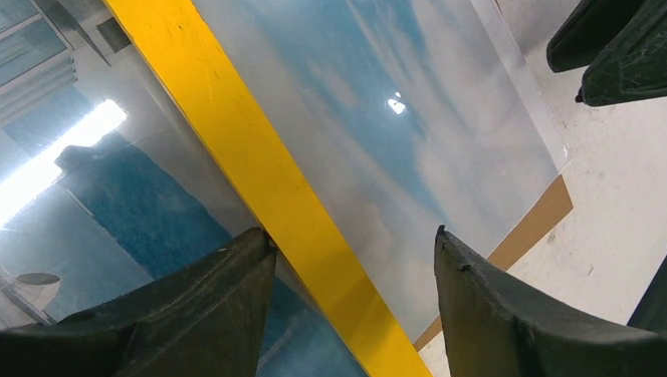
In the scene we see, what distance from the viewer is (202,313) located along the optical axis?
0.292 feet

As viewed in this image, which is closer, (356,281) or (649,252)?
(356,281)

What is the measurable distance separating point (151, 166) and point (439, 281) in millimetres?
99

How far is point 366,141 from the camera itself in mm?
179

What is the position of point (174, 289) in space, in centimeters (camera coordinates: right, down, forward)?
(-3.3, 2.1, 9.2)

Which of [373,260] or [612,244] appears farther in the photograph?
[612,244]

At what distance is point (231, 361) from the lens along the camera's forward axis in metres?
0.106

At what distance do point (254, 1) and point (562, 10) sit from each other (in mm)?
171

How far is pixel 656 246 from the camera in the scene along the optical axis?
0.909ft

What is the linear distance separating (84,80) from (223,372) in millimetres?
96

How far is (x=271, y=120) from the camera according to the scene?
16.2 centimetres

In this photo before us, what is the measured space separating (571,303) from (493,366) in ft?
0.676

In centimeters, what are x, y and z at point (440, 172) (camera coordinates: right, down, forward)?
(4.9, -0.7, 19.6)

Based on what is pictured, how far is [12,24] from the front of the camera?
0.128 meters

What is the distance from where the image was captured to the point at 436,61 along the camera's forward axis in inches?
7.59

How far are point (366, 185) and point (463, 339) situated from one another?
92mm

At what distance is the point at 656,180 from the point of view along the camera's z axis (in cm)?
27.3

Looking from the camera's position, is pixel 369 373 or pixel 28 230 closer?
pixel 28 230

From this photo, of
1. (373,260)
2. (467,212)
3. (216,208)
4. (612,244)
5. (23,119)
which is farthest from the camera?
(612,244)

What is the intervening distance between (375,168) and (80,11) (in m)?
0.113

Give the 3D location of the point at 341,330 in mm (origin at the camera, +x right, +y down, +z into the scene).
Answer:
(3, 50, 153)

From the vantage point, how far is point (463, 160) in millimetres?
202

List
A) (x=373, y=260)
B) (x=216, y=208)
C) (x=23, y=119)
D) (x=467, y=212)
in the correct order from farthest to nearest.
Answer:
1. (x=467, y=212)
2. (x=373, y=260)
3. (x=216, y=208)
4. (x=23, y=119)
